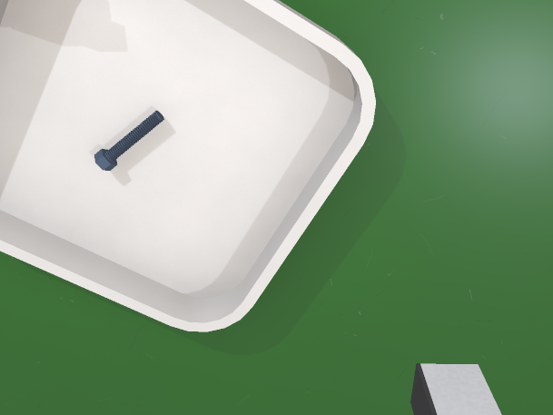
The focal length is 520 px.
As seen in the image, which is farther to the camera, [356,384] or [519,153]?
[356,384]

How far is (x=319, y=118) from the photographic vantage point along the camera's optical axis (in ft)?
0.84

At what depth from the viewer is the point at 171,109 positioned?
25.3 cm

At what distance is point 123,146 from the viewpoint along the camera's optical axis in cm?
25.4

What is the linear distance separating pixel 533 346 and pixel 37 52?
32.2cm

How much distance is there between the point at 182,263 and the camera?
0.953ft

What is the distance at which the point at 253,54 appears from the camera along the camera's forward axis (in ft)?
0.80

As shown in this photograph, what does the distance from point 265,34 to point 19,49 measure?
0.372 feet

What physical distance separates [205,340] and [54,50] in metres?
0.18

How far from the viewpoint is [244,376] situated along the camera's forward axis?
0.33 meters

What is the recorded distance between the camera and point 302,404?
340mm

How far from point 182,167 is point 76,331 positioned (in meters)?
0.13

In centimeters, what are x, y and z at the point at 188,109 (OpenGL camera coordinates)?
(-4.3, 4.8, -25.3)

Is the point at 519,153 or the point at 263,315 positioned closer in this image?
the point at 519,153

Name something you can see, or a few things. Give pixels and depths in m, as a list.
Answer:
- tray (192,172): 0.267 m
- bolt (126,143): 0.253 m

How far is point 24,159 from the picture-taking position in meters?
0.26

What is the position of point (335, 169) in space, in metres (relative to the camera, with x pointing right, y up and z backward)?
(0.028, 0.018, -0.243)

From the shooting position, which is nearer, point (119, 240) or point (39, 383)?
point (119, 240)
